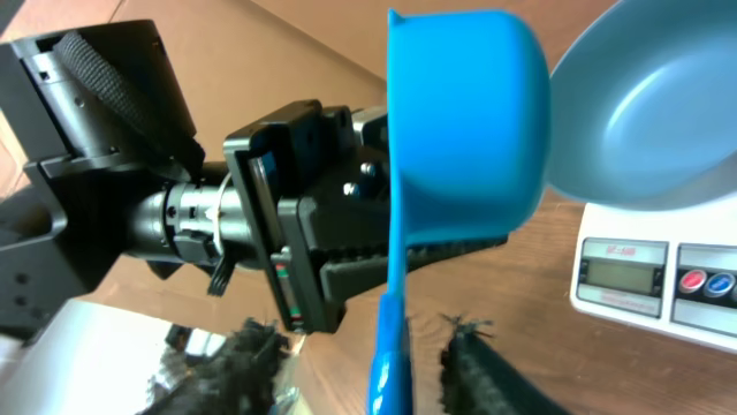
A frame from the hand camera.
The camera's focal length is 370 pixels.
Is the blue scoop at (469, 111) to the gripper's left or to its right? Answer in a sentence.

Relative to the gripper, the blue scoop at (469, 111) is on the right.

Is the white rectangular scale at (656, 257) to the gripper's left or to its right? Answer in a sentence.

Relative to the gripper, the white rectangular scale at (656, 257) is on the right.

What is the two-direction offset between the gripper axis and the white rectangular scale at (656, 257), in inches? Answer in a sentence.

The sideways and vertical offset from the gripper's axis to the white rectangular scale at (656, 257) is 8.5 in to the right and 3.0 in down.

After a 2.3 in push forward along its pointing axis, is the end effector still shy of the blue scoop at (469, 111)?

no

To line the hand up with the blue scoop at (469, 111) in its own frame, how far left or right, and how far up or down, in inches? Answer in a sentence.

Aligning the claw with the blue scoop at (469, 111) in the gripper's own frame takes 1.1 in to the right and 2.1 in up.

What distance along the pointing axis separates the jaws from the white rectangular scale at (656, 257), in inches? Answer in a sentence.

In the gripper's forward direction, the gap from the tips to the white rectangular scale at (656, 257) measures 6.4 in.

